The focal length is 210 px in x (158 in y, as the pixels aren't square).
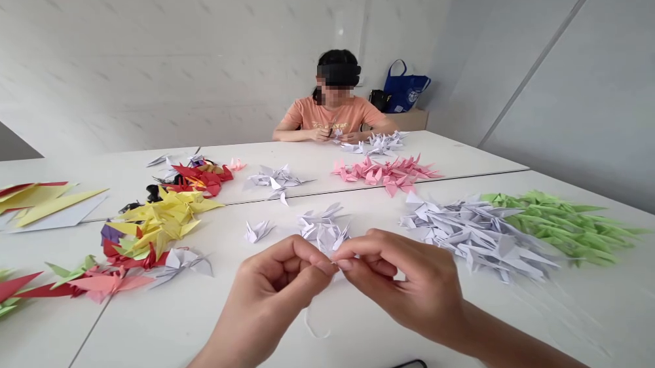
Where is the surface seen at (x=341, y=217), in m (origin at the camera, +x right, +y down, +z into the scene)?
(0.033, 0.111, 0.509)

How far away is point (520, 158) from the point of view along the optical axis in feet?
4.998

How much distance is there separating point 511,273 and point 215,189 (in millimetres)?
737

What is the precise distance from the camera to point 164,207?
47.6cm

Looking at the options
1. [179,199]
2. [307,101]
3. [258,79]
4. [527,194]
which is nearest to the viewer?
[179,199]

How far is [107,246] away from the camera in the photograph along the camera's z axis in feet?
1.243

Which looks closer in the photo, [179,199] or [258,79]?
[179,199]

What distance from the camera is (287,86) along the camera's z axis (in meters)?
1.868

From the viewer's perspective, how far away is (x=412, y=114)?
2.091 meters

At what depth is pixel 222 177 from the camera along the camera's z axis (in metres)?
0.649

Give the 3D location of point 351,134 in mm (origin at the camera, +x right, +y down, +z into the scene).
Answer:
(111, -307, 1022)

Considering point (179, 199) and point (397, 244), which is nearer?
point (397, 244)

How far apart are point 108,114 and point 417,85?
2.583 meters

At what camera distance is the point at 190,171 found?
1.992 ft

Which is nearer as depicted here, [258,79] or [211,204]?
[211,204]

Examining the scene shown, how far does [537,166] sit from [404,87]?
4.015 ft

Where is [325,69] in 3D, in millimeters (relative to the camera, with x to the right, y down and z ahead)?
(-14, -622, 909)

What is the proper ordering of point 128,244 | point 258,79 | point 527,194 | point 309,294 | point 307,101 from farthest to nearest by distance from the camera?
point 258,79 > point 307,101 > point 527,194 > point 128,244 > point 309,294

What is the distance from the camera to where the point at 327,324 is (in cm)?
28.5

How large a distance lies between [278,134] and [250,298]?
3.658 feet

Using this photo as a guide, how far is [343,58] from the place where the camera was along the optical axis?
92.3 cm

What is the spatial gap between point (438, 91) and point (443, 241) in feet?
6.840

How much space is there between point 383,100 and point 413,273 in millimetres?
2184
